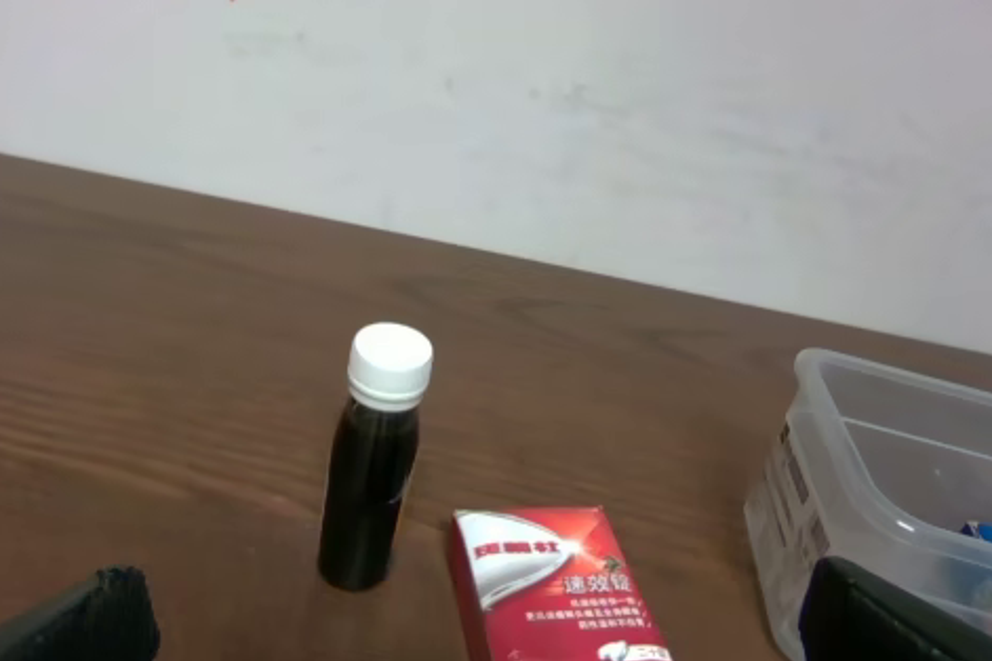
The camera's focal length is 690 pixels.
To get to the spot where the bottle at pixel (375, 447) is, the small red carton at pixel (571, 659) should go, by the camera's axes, 71 millimeters to the left, 75 millimeters up and 6 millimeters forward.
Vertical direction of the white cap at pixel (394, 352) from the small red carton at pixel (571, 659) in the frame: up
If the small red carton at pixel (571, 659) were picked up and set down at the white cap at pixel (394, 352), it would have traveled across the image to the left.
